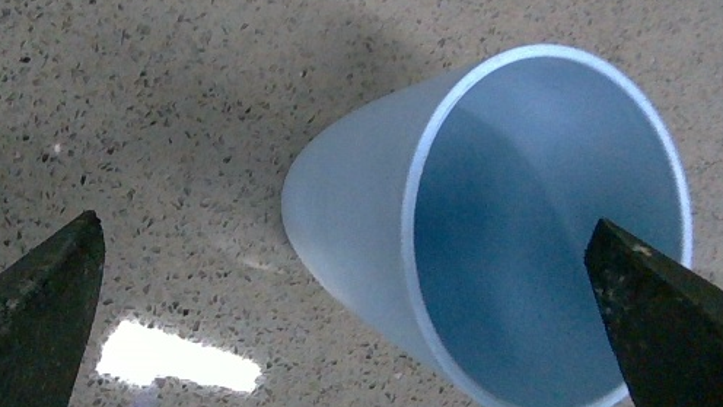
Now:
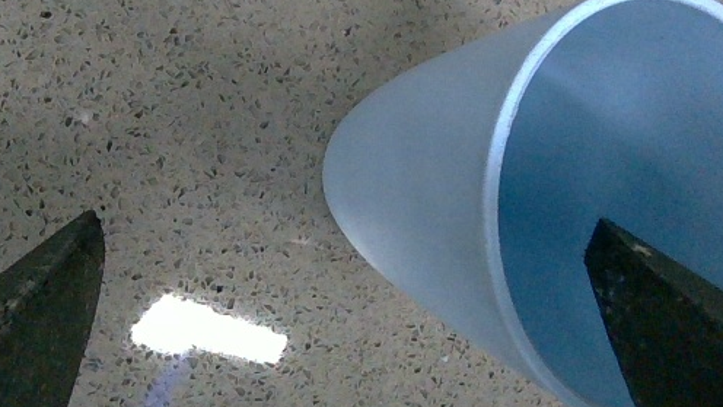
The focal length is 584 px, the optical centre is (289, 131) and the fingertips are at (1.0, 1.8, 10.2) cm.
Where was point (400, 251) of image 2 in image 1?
[344, 274]
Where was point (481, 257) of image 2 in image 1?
[401, 280]
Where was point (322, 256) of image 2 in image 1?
[282, 280]
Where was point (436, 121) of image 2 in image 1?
[369, 161]
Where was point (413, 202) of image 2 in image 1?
[352, 232]
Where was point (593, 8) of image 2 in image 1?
[496, 64]
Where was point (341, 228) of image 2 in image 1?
[299, 254]
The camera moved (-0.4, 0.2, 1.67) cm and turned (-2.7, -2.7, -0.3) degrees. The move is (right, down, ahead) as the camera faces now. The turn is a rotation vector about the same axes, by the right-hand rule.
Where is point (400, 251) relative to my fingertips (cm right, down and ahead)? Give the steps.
Same point in image 1: (344, 274)
Lens distortion: small
Without the rotation = (344, 274) rotated by (2.7, 2.7, 0.3) degrees = (371, 246)
Shift in x = 371 - 400 = -29 px
Pixels from centre = 371 - 289 = 82 px
Depth = (focal length * move right - pixels from centre * move ahead) / shift = (584 * (-0.4) - 82 * 1.67) / (-29) = (-233.6 - 136.94) / (-29) = -370.54 / (-29) = 12.8 cm
Right of the camera = (x - centre x) * depth / focal length = (400 - 289) * 12.8 / 584 = 2.4 cm
Down from the camera = (y - centre y) * depth / focal length = (251 - 131) * 12.8 / 584 = 2.6 cm
Offset = (right, down, depth) - fingertips = (2.4, 2.6, 12.8) - (1.0, 1.8, 10.2) = (1.4, 0.8, 2.6) cm
Between the fingers? no
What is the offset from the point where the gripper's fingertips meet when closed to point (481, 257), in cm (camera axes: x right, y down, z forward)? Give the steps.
Same point in image 1: (401, 280)
Lens distortion: small
Without the rotation = (401, 280) rotated by (2.7, 2.7, 0.3) degrees = (428, 253)
Shift in x = 428 - 481 = -53 px
Pixels from centre = 428 - 289 = 139 px
Depth = (focal length * move right - pixels from centre * move ahead) / shift = (584 * (-0.4) - 139 * 1.67) / (-53) = (-233.6 - 232.13) / (-53) = -465.73 / (-53) = 8.8 cm
Right of the camera = (x - centre x) * depth / focal length = (481 - 289) * 8.8 / 584 = 2.9 cm
Down from the camera = (y - centre y) * depth / focal length = (257 - 131) * 8.8 / 584 = 1.9 cm
Offset = (right, down, depth) - fingertips = (2.9, 1.9, 8.8) - (1.0, 1.8, 10.2) = (1.9, 0.1, -1.4) cm
Between the fingers? yes
